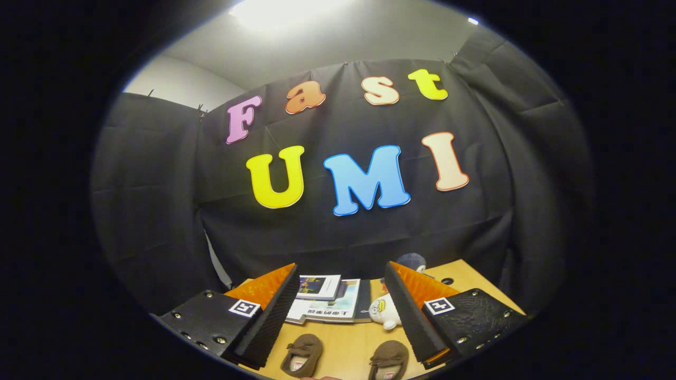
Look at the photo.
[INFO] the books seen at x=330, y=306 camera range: 17.9 inches.
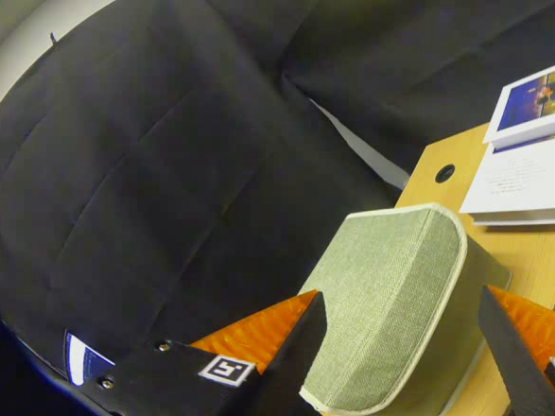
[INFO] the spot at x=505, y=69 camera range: 17.9 inches.
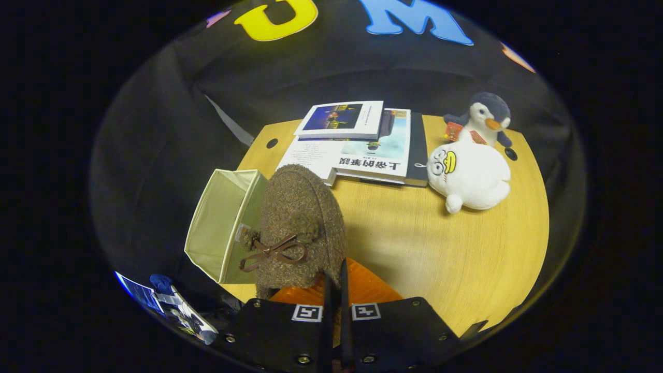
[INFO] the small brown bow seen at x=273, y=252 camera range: 4.5 inches.
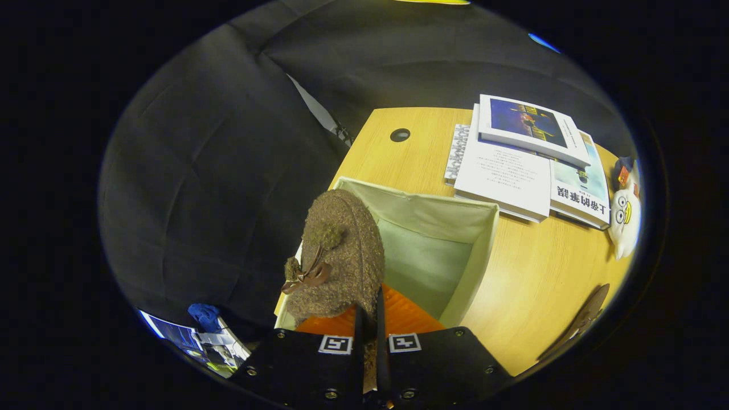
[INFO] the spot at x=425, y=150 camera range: 16.4 inches.
